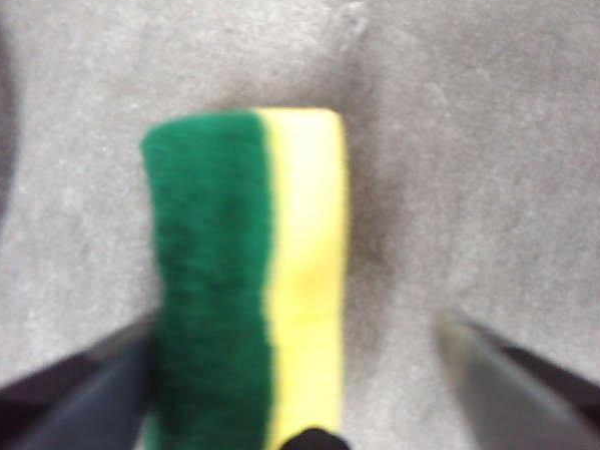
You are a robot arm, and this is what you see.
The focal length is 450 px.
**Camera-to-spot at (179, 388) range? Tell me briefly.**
The camera is 12.5 cm from the spot at (179, 388).

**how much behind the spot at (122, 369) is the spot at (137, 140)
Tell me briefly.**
The spot at (137, 140) is 5.1 cm farther back.

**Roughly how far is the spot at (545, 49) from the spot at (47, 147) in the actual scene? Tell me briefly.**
approx 16.6 cm

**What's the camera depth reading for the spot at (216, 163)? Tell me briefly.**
Estimated at 12.4 cm.

